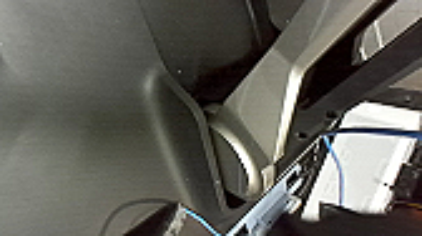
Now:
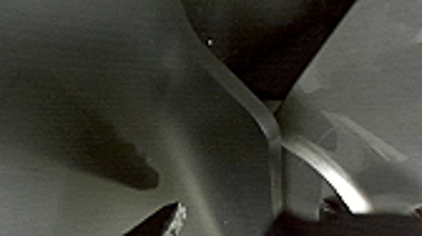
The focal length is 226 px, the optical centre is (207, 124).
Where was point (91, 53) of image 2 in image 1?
[116, 79]
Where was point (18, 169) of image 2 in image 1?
[82, 128]
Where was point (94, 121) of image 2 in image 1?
[115, 110]
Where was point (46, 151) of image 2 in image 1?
[94, 122]
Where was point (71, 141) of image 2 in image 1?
[104, 118]
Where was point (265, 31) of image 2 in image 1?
[217, 65]
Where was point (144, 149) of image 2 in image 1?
[138, 127]
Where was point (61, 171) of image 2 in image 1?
[99, 132]
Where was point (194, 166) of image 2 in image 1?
[166, 139]
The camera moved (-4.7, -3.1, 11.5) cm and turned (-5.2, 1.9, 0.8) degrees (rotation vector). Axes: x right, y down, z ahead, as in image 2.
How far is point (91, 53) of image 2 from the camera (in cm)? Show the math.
Same point in image 1: (116, 79)
Lens distortion: small
Corrected for the turn = (116, 79) rotated by (5.2, -1.9, -0.8) degrees = (104, 58)
Parallax in x = 104 − 91 = 13 px
Pixels from centre = 104 − 207 = -103 px
Depth = (focal length × move right − pixels from centre × move ahead) / parallax = (226 × (-4.7) − (-103) × 11.5) / 13 = (-1062.2 − (-1184.5)) / 13 = 122.3 / 13 = 9.4 cm
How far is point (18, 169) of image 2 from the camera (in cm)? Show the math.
Same point in image 1: (82, 128)
Lens distortion: small
Corrected for the turn = (82, 128) rotated by (5.2, -1.9, -0.8) degrees = (72, 109)
Parallax in y = 109 − 169 = -60 px
Pixels from centre = 109 − 124 = -15 px
Depth = (focal length × move down − pixels from centre × move ahead) / parallax = (226 × (-3.1) − (-15) × 11.5) / (-60) = (-700.6 − (-172.5)) / (-60) = -528.1 / (-60) = 8.8 cm
